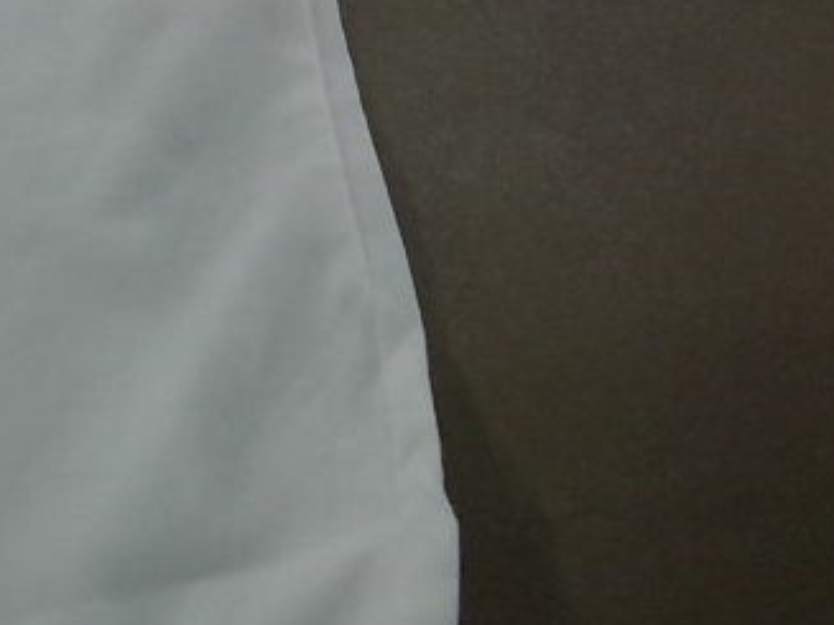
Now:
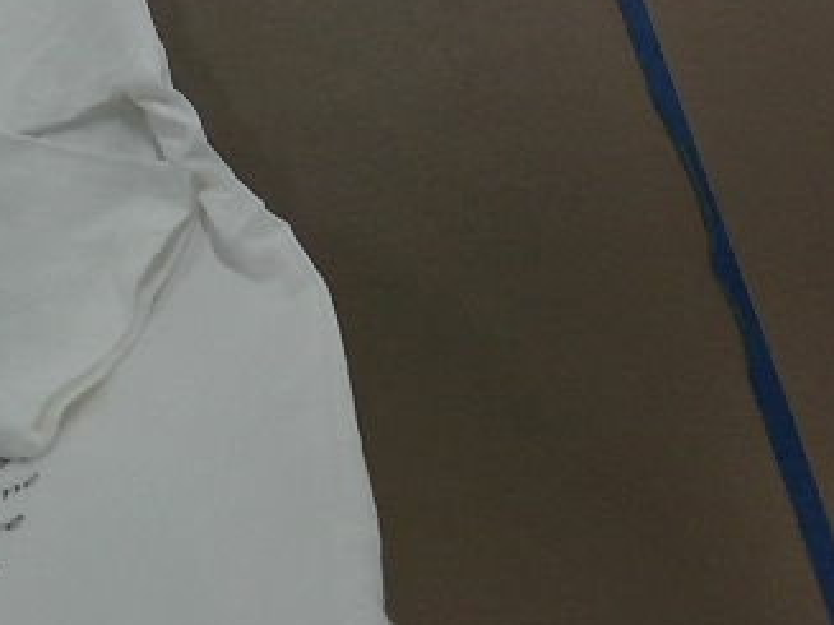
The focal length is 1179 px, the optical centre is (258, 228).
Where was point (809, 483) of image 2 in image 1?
out of view
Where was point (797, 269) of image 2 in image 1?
out of view
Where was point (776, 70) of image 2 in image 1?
out of view
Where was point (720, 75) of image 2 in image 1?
out of view
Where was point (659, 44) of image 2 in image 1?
out of view
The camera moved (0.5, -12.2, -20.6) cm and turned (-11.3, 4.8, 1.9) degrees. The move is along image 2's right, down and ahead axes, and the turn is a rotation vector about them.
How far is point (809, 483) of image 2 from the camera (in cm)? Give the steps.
Match in image 1: out of view, so can't triangulate
Depth by eye ~ 39.7 cm
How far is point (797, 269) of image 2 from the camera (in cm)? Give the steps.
Match in image 1: out of view, so can't triangulate
Depth by eye ~ 41.9 cm
